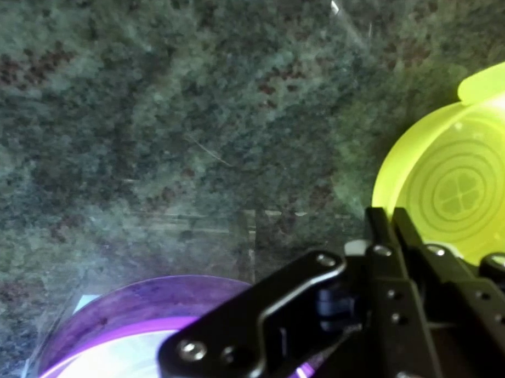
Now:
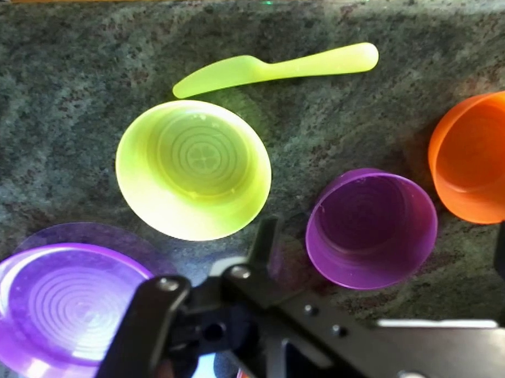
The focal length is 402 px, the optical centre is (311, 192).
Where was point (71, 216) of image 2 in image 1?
[210, 270]
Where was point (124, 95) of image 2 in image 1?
[377, 81]
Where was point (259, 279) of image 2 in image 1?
on the gripper
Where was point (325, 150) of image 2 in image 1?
out of view
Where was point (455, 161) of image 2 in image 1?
out of view
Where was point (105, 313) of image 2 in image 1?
out of view
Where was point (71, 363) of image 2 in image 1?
out of view
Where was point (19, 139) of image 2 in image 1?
[168, 132]
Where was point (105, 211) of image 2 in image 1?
[270, 268]
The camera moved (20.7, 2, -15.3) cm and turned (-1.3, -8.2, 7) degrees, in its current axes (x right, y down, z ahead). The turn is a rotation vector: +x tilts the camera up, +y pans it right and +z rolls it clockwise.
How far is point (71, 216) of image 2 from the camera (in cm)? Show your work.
In image 1: (210, 270)
Lens distortion: small
With the camera's turn undone = (210, 270) rotated by (1.3, 8.2, -7) degrees = (279, 267)
Disparity in x = 279 − 71 = 208 px
Pixels from centre = 279 − 311 = -32 px
Depth = (focal length × move right − pixels from centre × move ahead) ÷ disparity = (402 × 20.7 − (-32) × (-15.3)) ÷ 208 = (8321.4 − 489.6) ÷ 208 = 7831.8 ÷ 208 = 37.7 cm
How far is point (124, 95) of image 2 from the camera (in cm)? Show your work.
In image 1: (377, 81)
Lens distortion: small
With the camera's turn undone = (377, 81) rotated by (1.3, 8.2, -7) degrees = (423, 56)
Disparity in x = 423 − 124 = 299 px
Pixels from centre = 423 − 311 = 112 px
Depth = (focal length × move right − pixels from centre × move ahead) ÷ disparity = (402 × 20.7 − 112 × (-15.3)) ÷ 299 = (8321.4 − (-1713.6)) ÷ 299 = 10035 ÷ 299 = 33.6 cm
